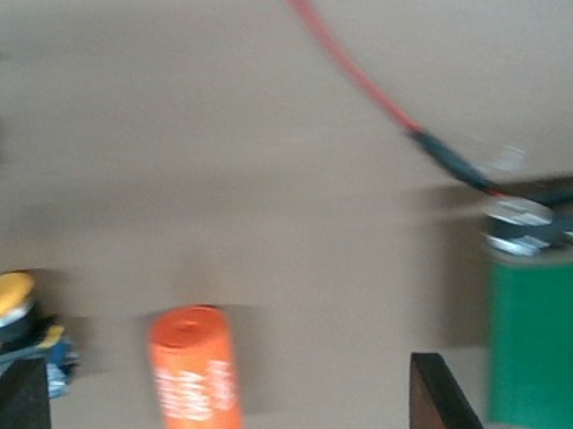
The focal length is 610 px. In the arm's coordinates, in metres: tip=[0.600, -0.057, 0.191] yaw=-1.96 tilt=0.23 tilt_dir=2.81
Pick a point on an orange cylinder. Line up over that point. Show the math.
Orange cylinder: at (193, 380)
Going straight down, the gripper lands at: (248, 136)
Offset right in the image: about -0.036 m
Offset up in the image: about -0.135 m
Image right, in the arm's axes = (cos(yaw), sin(yaw)) = (cos(-1.96), sin(-1.96)) = (-0.379, -0.925)
Image up, in the arm's axes = (-sin(yaw), cos(yaw)) = (0.925, -0.379)
Move = offset right * image right + offset up * image up = -0.036 * (-0.379, -0.925) + (-0.135) * (0.925, -0.379) = (-0.111, 0.084) m
Goal = tip + move = (0.600, -0.057) + (-0.111, 0.084) = (0.489, 0.027) m
Distance to move = sqrt((-0.111)^2 + 0.084^2) = 0.139 m
Lined up to begin with (within 0.02 m)? 0.139 >= 0.02, so no
